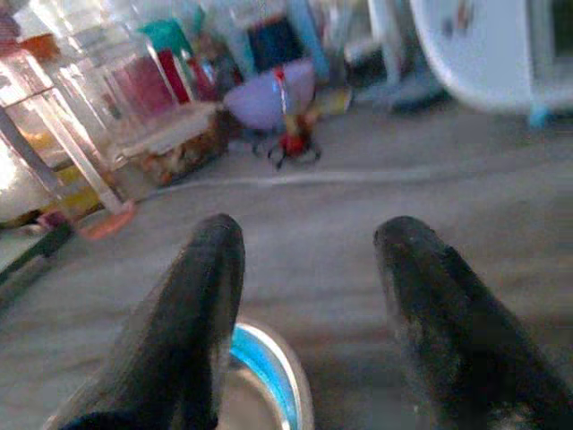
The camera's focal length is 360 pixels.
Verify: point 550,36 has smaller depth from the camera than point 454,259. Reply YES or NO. NO.
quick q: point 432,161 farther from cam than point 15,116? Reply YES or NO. NO.
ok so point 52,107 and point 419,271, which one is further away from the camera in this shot Point 52,107.
